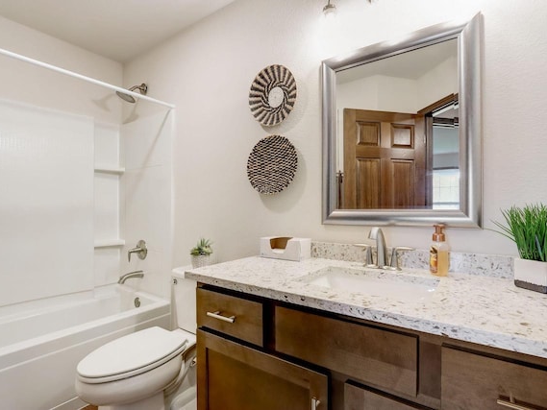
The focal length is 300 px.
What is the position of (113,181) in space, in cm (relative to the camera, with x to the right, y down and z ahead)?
(-138, -20, 264)

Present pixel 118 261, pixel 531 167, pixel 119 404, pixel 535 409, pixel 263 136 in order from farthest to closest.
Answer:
pixel 118 261, pixel 263 136, pixel 119 404, pixel 531 167, pixel 535 409

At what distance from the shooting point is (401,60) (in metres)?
1.24

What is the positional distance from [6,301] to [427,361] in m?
2.50

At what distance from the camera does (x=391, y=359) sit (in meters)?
0.71

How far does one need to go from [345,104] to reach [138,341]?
1.51 m

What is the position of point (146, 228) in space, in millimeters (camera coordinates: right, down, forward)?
(-1001, 183, 2401)

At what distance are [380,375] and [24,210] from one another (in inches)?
95.6

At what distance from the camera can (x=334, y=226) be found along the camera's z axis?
1.42m

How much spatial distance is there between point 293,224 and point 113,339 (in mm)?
1303

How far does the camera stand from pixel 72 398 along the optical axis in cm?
168

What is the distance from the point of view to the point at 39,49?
225 centimetres

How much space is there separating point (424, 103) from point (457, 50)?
0.69 ft

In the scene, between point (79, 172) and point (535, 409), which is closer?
point (535, 409)

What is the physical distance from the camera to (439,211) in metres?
1.14

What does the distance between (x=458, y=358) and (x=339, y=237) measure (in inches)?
31.9

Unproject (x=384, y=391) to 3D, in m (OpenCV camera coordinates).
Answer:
(0.28, 0.46, 0.72)

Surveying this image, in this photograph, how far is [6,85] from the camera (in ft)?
6.92

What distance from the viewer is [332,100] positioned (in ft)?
4.65

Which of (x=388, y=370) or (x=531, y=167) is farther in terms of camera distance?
(x=531, y=167)

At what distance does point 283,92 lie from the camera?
5.20 feet

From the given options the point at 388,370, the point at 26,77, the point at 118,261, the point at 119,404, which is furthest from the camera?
the point at 118,261

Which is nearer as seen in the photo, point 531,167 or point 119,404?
point 531,167
